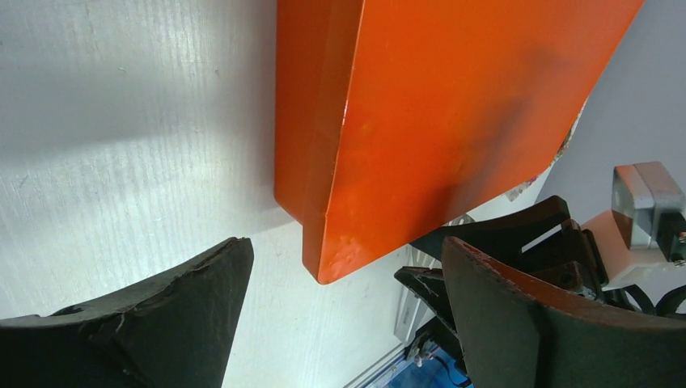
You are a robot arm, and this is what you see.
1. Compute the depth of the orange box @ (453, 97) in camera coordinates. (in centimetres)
19.7 cm.
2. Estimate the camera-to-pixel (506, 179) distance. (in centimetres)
33.6 cm.
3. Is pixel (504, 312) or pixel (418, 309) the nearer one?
Pixel (504, 312).
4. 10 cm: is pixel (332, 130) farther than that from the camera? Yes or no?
Yes.
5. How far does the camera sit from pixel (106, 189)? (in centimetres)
16.3 cm.
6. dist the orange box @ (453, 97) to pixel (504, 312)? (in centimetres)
14.0 cm.
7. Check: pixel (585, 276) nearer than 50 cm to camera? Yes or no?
Yes.
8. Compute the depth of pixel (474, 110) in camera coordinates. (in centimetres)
22.2 cm.
